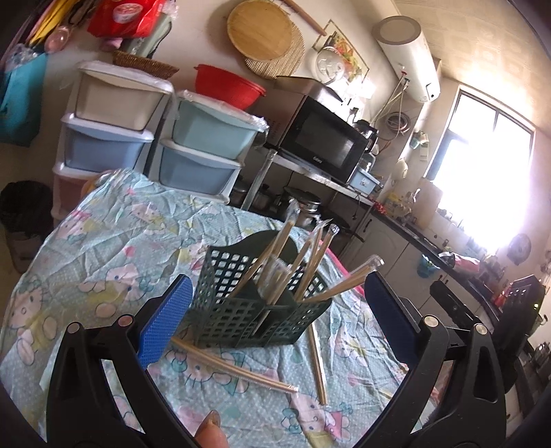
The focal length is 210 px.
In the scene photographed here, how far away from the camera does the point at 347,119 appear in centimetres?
144.9

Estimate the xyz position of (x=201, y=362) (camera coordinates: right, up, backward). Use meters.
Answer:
(-0.092, -0.179, -0.212)

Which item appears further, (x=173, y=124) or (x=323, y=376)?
(x=173, y=124)

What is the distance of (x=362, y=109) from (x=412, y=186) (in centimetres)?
92.7

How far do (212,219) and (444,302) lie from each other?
534 millimetres

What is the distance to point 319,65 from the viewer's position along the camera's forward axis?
1.035 metres

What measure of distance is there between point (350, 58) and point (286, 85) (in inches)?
29.44

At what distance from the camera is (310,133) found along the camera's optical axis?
81.4 cm

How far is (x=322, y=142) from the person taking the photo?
848mm

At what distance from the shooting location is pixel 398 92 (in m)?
1.373

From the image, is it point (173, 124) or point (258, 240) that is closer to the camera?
point (258, 240)

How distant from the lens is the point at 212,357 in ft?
0.726

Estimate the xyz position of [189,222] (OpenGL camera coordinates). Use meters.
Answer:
(-0.205, -0.007, -0.481)

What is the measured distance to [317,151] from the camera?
86.1 cm

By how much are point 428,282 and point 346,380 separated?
1.397 metres

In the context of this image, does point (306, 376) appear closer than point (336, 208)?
Yes

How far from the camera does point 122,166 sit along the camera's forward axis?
533mm

